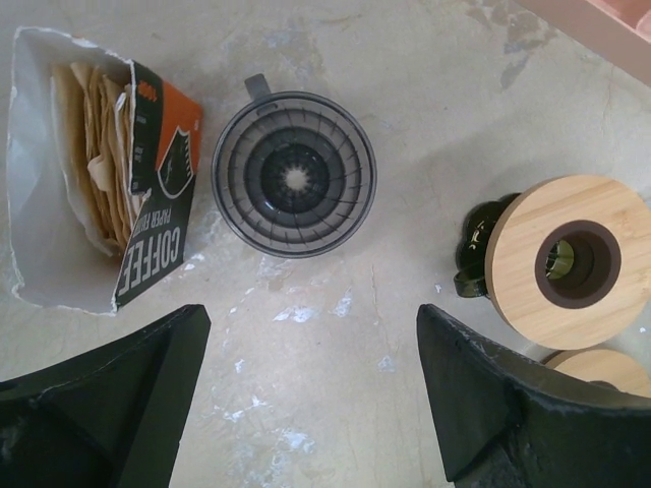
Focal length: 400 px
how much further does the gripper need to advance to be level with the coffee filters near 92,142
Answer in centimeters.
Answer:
approx. 10.8 centimeters
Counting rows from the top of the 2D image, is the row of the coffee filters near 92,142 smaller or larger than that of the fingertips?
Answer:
smaller
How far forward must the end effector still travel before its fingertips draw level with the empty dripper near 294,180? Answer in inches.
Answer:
approx. 7.3 inches
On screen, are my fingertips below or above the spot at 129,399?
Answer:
above
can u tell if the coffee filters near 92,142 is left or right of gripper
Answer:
left
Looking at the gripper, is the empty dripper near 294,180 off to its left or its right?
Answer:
left
